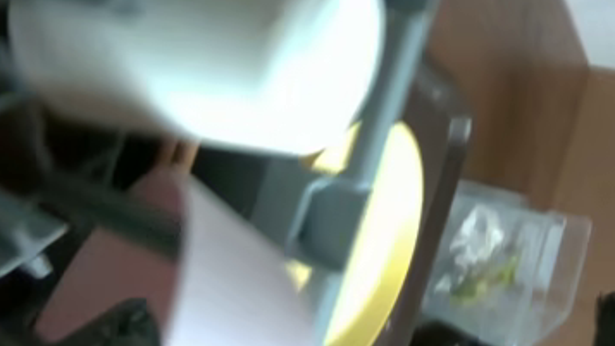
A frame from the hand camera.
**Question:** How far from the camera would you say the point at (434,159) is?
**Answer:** 18.9 inches

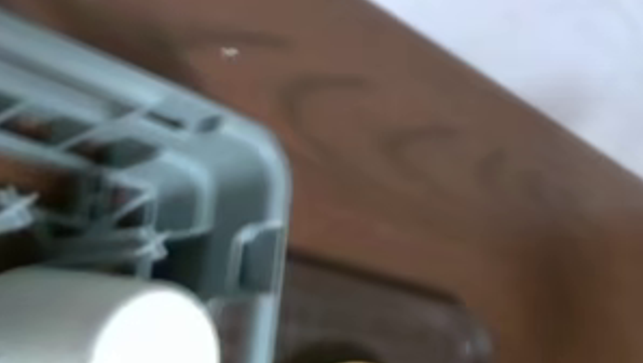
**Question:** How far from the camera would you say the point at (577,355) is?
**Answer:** 27.8 inches

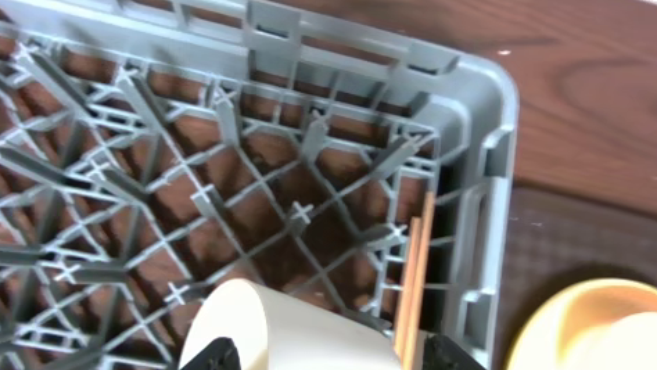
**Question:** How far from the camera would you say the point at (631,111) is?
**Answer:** 15.6 inches

